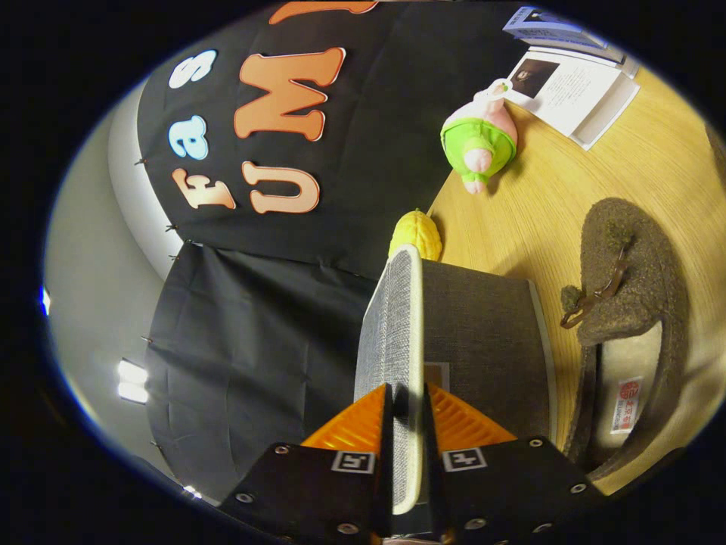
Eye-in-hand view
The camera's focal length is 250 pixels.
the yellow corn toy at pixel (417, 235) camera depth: 53 centimetres
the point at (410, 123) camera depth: 54 centimetres
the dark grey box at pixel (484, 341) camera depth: 19 centimetres
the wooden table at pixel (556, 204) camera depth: 22 centimetres
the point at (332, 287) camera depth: 114 centimetres
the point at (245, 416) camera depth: 85 centimetres
